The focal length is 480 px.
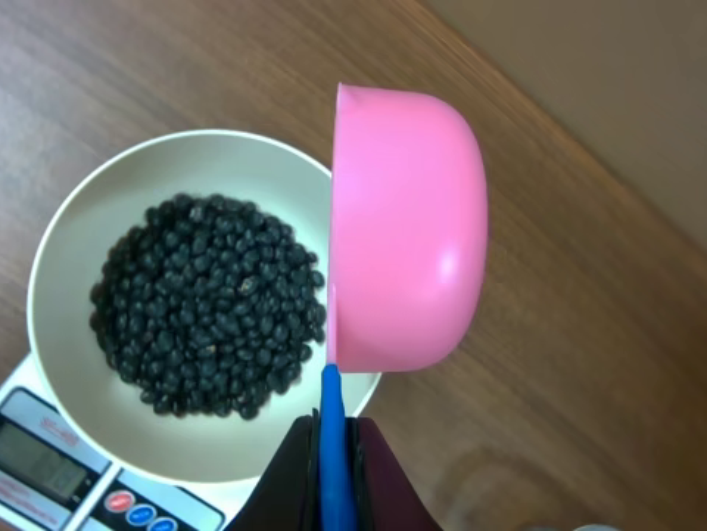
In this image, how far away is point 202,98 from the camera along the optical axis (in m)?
0.340

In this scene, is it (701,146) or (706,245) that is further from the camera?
(706,245)

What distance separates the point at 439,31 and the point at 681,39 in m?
0.180

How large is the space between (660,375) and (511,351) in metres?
0.159

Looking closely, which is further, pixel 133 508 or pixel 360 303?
pixel 133 508

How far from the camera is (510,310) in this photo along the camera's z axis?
1.300 feet

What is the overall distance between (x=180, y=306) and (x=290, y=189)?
0.090m

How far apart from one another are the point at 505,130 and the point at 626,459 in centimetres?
30.0

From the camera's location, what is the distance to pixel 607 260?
17.28 inches

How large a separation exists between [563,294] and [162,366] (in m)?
0.328

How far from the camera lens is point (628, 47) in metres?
0.358

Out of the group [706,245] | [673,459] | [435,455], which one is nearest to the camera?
[435,455]

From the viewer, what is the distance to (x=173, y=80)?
33.5 cm

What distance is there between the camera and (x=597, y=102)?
0.411 meters

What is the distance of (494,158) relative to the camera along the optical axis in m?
0.417

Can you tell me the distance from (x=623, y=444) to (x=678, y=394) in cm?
7.9

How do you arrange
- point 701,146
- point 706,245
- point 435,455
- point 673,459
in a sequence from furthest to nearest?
point 706,245
point 673,459
point 701,146
point 435,455

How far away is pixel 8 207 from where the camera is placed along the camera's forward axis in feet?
0.944

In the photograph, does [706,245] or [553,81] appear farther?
[706,245]

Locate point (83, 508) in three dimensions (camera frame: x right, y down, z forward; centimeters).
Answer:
(-15.2, 13.6, 26.0)

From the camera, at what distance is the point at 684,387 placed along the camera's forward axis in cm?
44.4

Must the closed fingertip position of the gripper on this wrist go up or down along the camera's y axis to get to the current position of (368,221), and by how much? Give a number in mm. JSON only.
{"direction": "up", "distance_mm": 44}

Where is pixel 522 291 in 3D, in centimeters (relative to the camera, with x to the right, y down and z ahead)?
(14.0, 2.2, 40.3)

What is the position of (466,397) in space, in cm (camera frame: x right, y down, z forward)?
(8.6, 10.1, 37.0)

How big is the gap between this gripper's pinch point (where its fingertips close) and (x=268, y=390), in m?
0.192

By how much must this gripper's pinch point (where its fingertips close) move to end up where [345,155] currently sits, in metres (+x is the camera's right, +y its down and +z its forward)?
(0.002, -0.059, 0.013)

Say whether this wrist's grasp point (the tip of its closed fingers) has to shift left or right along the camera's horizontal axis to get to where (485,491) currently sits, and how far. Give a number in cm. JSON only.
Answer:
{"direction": "right", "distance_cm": 10.3}
